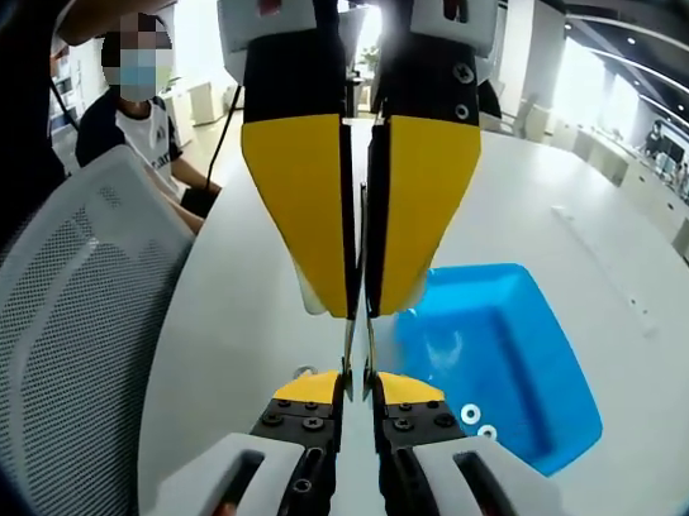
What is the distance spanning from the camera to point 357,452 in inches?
5.62

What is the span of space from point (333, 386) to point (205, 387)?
140 millimetres

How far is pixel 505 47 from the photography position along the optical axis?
7.776ft

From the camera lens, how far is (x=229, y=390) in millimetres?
170

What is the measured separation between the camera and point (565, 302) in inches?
8.88

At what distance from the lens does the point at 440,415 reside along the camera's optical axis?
0.069 m

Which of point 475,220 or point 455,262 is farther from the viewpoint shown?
point 475,220

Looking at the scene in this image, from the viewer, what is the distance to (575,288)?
23.9 cm

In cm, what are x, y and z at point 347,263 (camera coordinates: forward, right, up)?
(6.1, 0.1, -0.1)

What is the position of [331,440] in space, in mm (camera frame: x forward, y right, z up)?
(63, -5, -52)

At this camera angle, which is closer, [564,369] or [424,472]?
[424,472]

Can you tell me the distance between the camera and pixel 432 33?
0.140 ft

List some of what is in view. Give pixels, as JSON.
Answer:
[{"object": "tweezers", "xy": [348, 343]}]

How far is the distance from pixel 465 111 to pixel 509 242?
1.039 ft

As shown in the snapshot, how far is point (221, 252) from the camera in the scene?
11.00 inches

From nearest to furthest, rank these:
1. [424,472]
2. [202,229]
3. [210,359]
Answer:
[424,472] → [210,359] → [202,229]

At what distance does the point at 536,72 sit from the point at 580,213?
368.3cm

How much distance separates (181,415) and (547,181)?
72.9 cm
